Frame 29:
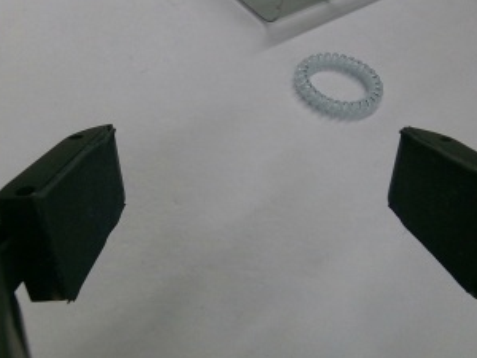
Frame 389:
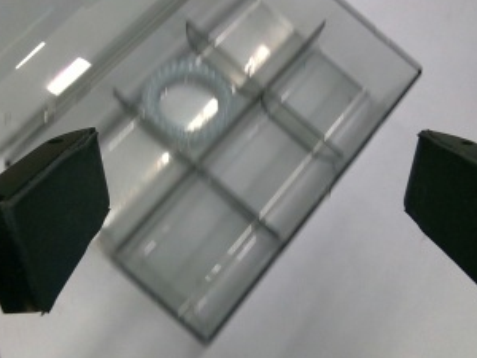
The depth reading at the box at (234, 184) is 20.9 cm.
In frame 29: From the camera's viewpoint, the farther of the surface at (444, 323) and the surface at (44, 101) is the surface at (44, 101).
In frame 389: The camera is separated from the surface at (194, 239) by 20.0 cm.
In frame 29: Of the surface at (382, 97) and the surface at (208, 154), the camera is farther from the surface at (382, 97).
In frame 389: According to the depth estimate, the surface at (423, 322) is 21.1 cm from the camera.
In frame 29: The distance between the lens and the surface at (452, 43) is 25.1 cm.
